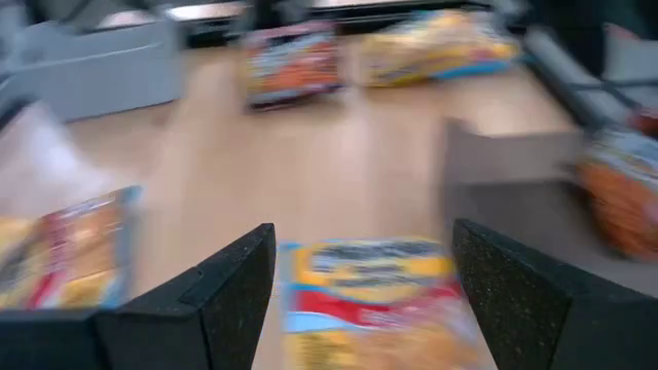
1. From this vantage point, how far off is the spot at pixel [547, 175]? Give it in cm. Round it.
32 centimeters
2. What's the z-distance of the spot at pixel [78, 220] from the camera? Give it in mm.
289 millimeters
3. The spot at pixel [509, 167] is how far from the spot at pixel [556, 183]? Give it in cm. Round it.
5 centimeters
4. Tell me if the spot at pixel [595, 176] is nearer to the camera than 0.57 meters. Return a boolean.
true
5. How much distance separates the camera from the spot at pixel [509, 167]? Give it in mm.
318 millimeters
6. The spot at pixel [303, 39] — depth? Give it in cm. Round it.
42 centimeters
